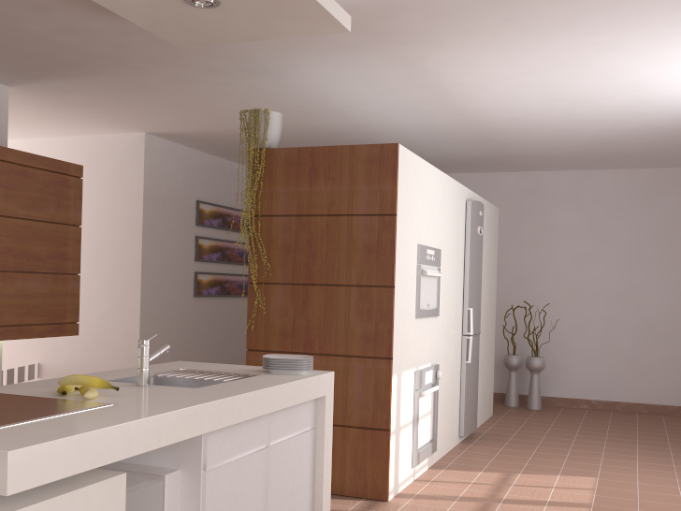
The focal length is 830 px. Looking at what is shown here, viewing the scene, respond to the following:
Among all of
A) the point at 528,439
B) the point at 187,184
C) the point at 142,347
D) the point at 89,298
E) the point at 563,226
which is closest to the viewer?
the point at 142,347

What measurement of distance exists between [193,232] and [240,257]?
1075 mm

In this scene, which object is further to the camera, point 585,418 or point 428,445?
point 585,418

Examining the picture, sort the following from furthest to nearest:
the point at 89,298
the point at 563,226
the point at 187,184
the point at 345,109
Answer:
the point at 563,226 → the point at 187,184 → the point at 89,298 → the point at 345,109

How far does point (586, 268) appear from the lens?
8.85m

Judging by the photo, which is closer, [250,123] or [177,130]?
[250,123]

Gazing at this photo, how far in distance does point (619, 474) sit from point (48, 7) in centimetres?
450

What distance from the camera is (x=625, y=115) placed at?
621 centimetres

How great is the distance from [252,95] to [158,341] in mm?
2718

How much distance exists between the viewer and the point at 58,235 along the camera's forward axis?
5540 millimetres

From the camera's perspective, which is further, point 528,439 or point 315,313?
point 528,439

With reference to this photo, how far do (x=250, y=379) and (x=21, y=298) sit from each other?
8.15 feet

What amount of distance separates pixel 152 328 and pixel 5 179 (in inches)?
102

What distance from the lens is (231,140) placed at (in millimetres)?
7552

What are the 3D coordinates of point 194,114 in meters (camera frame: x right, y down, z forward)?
(-1.14, -1.09, 6.43)

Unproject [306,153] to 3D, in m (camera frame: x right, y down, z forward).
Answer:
(-0.20, -0.59, 4.85)

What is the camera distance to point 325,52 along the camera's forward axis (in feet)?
15.4

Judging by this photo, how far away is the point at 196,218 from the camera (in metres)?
8.08

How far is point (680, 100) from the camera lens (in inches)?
225

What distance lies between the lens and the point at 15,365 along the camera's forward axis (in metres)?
7.57

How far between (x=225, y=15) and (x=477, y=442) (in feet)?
13.7

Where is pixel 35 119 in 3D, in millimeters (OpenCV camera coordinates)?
(-2500, -1115, 6717)

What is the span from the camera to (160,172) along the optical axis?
24.5 ft
